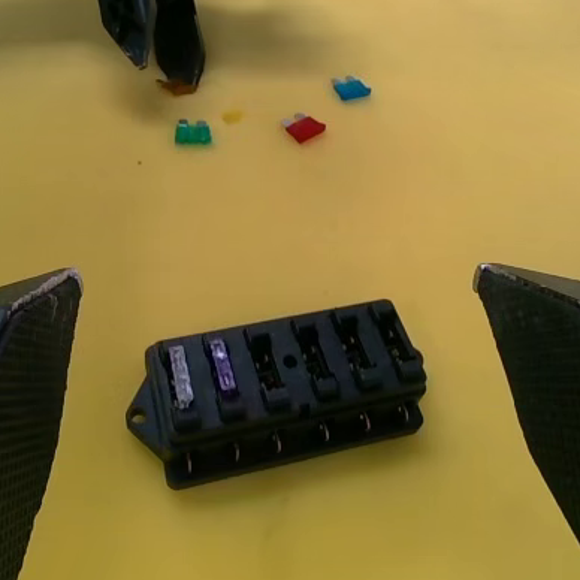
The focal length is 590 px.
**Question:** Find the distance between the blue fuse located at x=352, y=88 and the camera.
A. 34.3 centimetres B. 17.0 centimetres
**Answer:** A

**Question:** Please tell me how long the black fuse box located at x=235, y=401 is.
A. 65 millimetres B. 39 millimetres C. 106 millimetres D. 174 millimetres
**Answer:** C

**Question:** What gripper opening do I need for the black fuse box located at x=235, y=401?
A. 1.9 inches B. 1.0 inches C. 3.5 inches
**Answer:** A

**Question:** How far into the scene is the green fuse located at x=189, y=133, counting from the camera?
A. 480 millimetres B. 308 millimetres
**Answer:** B

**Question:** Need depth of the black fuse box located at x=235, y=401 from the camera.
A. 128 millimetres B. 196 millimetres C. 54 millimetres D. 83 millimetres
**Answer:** B

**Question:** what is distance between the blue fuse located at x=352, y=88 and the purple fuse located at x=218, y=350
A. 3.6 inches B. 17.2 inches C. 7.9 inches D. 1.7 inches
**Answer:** C

